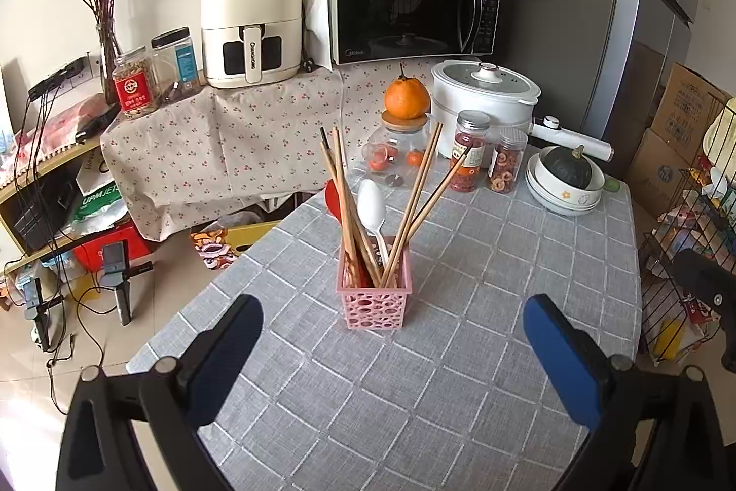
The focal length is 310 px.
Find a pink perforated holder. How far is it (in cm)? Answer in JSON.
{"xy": [367, 307], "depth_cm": 33.0}
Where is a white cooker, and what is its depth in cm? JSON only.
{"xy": [494, 90], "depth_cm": 53.8}
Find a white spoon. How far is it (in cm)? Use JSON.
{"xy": [370, 198], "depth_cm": 31.6}
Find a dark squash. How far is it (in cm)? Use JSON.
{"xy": [564, 163], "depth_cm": 50.1}
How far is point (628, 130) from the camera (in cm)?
81.7
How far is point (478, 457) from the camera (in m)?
0.249
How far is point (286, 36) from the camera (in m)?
0.568
